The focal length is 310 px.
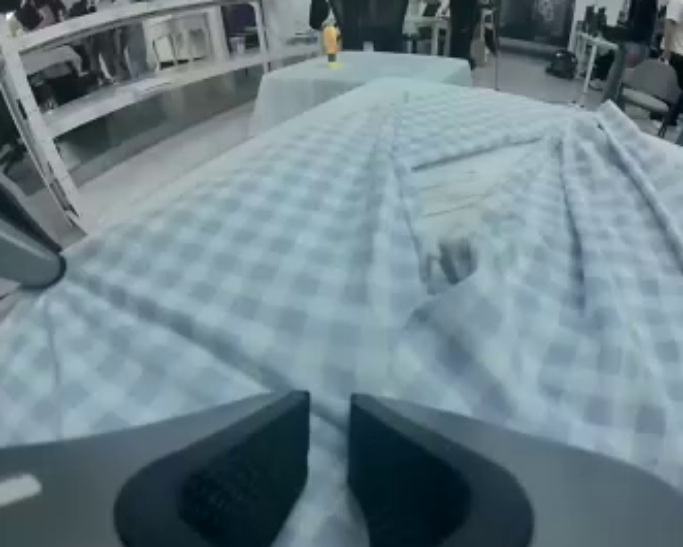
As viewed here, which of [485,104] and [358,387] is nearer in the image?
[358,387]

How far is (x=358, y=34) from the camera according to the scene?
65.50 inches

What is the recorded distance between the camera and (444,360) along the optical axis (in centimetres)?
11.5

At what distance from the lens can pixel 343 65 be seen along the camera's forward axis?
103.1 centimetres

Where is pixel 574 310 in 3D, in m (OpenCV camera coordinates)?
(0.111, 0.020, 0.130)

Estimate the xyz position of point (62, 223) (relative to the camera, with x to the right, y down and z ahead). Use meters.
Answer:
(-1.710, -0.265, 1.500)

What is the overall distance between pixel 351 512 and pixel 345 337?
64 mm

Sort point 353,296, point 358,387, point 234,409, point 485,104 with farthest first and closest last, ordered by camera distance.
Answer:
point 485,104
point 353,296
point 358,387
point 234,409

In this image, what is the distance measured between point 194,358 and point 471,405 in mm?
114

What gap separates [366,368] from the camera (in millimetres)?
116

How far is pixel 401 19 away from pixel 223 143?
54.32 inches

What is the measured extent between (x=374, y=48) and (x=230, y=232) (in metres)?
2.128

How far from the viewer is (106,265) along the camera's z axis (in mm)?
176

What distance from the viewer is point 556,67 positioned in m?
3.700

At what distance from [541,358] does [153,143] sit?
2446 mm

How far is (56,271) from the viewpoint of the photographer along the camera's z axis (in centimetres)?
15.1

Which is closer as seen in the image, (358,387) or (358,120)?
(358,387)

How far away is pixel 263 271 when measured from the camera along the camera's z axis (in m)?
0.164

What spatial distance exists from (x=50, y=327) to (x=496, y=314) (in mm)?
240

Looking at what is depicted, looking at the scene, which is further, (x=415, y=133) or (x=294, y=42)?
(x=294, y=42)

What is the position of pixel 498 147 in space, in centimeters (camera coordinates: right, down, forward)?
(15.2, -11.9, 26.5)

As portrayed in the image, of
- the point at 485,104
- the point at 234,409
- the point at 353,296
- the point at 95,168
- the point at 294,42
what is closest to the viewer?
the point at 234,409

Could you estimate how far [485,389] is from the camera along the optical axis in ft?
0.353
